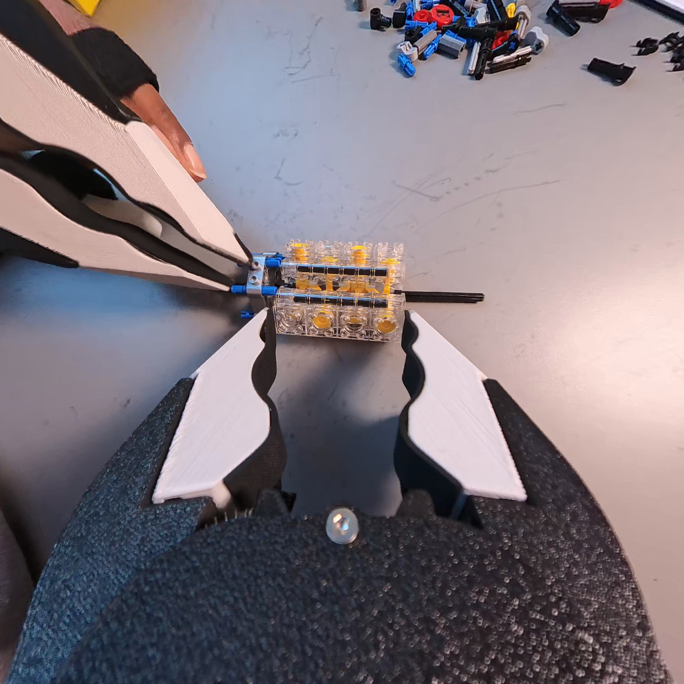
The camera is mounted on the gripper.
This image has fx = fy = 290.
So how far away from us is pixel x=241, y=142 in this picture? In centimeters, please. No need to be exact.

About 20 centimeters

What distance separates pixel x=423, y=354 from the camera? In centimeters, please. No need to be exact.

About 10 centimeters

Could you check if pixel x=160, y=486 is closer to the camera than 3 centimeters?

No

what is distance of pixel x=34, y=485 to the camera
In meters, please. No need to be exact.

About 0.17 meters

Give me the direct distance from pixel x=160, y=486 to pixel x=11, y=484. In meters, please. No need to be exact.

About 0.19 meters

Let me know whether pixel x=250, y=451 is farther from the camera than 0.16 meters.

No

